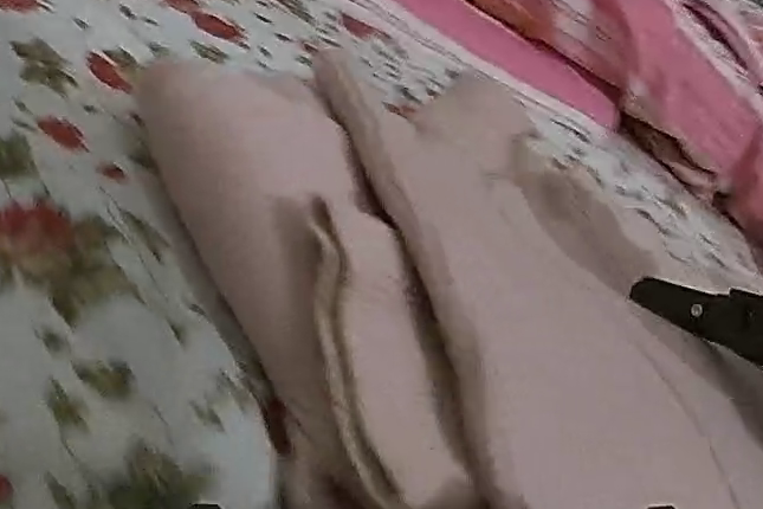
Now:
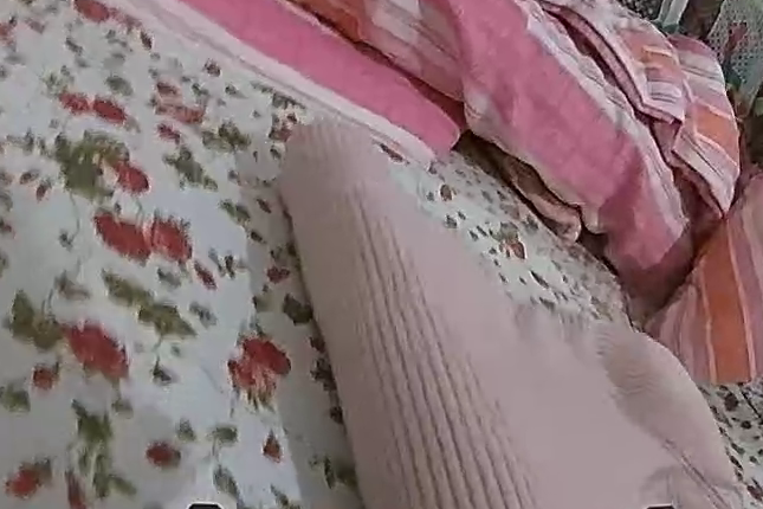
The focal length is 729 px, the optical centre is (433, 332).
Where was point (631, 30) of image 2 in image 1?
[743, 13]
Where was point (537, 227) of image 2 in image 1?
[681, 191]
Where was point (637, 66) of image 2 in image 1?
[755, 47]
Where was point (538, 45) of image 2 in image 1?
[684, 37]
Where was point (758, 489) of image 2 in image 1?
out of view
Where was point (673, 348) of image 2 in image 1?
out of view
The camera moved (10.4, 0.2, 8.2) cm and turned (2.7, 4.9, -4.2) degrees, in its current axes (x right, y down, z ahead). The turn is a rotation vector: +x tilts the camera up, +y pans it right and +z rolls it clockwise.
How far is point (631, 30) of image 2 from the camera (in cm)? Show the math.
Same point in image 1: (743, 13)
Lens distortion: too large to triangulate
Estimated depth ~ 63.1 cm
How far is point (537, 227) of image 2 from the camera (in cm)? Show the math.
Same point in image 1: (681, 191)
Lens distortion: too large to triangulate
Estimated depth ~ 64.1 cm
